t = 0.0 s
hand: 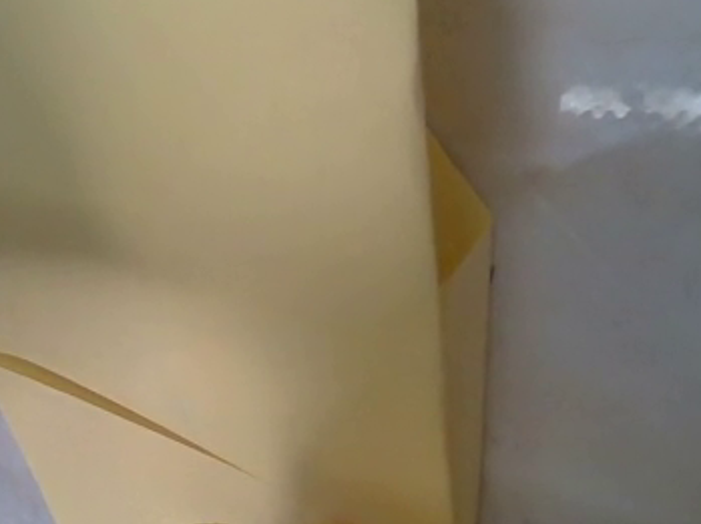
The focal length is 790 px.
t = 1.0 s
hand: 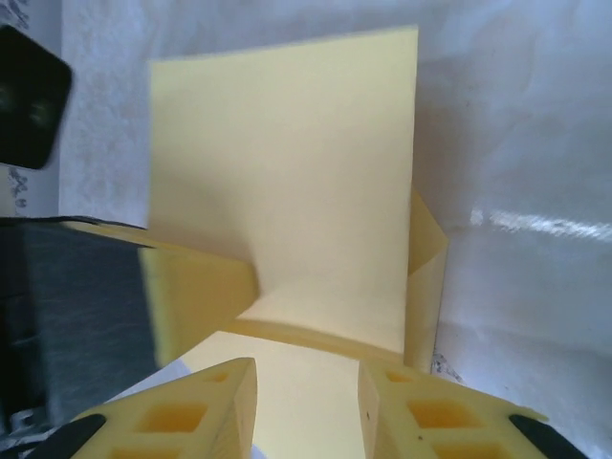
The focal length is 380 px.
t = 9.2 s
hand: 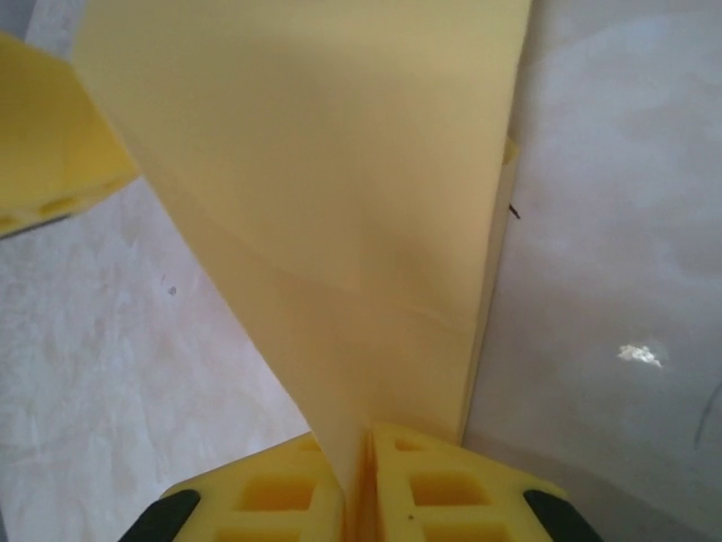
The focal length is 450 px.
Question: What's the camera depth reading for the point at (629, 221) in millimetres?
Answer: 77

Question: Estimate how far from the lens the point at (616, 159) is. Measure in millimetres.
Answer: 80

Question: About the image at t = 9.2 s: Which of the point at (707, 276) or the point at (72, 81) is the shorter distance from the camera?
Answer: point at (707, 276)

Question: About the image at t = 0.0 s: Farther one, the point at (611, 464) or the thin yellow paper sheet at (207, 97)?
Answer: thin yellow paper sheet at (207, 97)

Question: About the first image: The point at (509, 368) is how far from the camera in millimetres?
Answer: 76

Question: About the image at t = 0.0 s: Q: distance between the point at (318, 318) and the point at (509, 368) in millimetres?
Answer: 23

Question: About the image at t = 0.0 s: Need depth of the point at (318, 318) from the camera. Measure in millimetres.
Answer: 89

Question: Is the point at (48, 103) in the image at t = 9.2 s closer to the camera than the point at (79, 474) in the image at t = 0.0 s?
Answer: yes

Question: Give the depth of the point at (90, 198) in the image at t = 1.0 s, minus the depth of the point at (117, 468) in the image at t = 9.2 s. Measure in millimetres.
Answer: 249

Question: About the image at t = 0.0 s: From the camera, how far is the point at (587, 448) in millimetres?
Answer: 72

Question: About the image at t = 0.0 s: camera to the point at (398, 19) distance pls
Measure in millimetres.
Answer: 76

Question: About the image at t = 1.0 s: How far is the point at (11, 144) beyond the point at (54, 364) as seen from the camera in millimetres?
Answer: 21

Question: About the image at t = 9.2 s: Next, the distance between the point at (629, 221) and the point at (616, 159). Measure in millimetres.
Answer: 12

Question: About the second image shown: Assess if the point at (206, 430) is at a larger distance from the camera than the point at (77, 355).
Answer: no

